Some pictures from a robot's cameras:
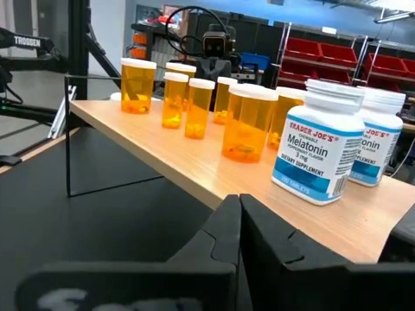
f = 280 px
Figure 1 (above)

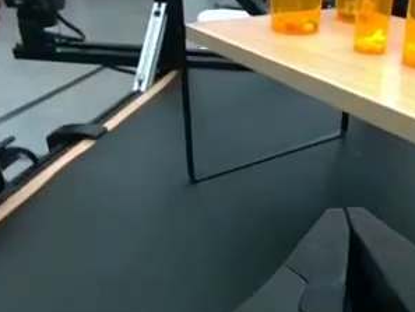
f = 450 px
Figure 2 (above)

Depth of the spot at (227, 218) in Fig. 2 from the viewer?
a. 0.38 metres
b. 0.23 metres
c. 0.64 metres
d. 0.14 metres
a. 0.38 metres

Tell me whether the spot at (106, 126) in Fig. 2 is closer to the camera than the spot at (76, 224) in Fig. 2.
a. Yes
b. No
b. No

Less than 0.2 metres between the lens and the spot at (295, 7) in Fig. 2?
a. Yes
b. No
b. No

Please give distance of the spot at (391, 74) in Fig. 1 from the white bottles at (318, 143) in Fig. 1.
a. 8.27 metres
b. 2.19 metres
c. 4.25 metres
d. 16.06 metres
c. 4.25 metres

